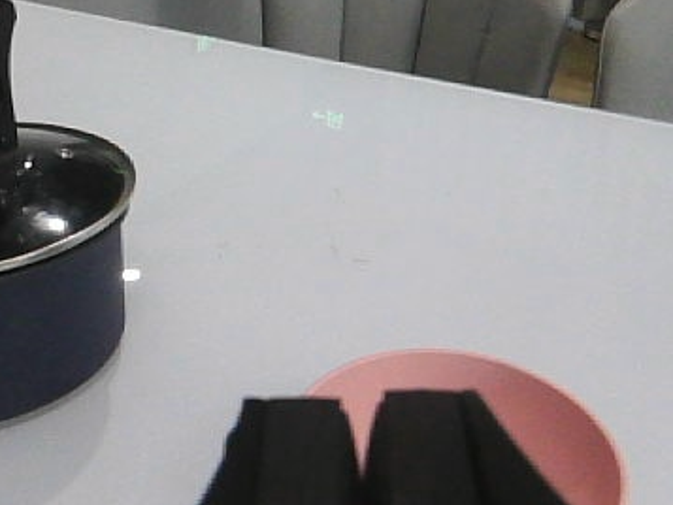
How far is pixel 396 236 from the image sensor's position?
2.138ft

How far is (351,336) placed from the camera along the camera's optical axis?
0.540m

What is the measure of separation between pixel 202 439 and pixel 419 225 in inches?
10.67

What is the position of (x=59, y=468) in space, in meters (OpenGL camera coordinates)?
(-0.127, -0.098, -0.431)

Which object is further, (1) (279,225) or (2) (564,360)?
(1) (279,225)

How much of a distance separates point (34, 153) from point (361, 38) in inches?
40.47

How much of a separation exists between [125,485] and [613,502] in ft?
0.694

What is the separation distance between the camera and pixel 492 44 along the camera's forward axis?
1.353m

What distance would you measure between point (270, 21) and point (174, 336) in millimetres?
994

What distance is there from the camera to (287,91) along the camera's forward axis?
91.0 cm

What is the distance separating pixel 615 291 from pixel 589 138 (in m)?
0.274

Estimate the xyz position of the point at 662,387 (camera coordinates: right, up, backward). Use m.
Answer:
(0.178, -0.073, -0.512)

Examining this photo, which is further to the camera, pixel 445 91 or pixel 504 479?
pixel 445 91

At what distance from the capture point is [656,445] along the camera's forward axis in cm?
47.0

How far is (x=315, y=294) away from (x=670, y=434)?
218mm

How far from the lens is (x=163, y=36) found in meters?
1.046

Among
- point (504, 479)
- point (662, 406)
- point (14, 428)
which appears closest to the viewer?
point (504, 479)

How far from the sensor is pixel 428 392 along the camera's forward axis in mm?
109

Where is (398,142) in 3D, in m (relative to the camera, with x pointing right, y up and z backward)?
(0.054, 0.096, -0.807)

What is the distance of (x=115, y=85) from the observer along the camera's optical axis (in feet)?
2.933

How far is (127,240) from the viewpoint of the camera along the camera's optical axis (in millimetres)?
623

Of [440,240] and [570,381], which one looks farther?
[440,240]

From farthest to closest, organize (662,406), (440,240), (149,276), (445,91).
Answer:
1. (445,91)
2. (440,240)
3. (149,276)
4. (662,406)
